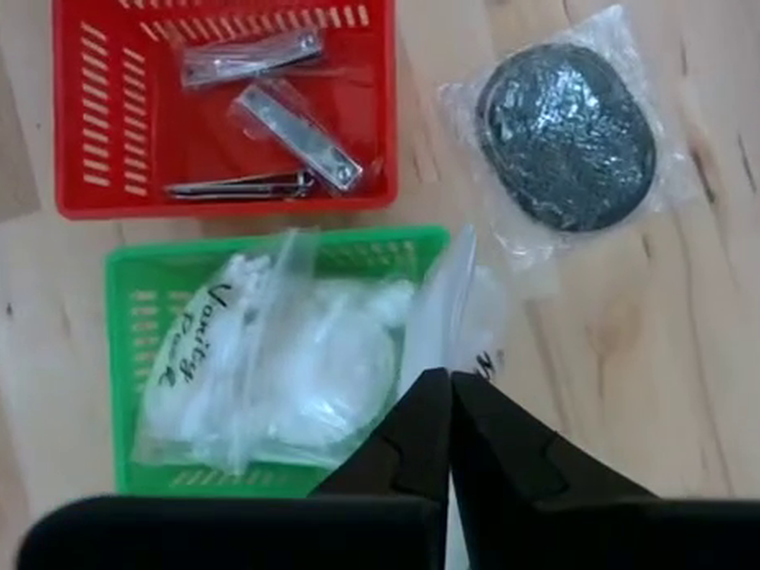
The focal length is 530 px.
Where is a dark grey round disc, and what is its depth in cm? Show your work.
Position in the image: (567, 140)
Edge pixels: (513, 55), (619, 219)
Apparent size = √((619 − 513)² + (219 − 55)²) = 195 px
Actual size ≈ 9.8 cm
Distance = focal length × actual size ÷ apparent size = 530 × 9.8 ÷ 195 = 26.6 cm
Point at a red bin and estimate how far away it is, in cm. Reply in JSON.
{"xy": [153, 136], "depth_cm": 28.4}
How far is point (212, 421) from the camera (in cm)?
20.4
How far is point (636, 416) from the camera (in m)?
0.264
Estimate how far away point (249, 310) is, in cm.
20.2
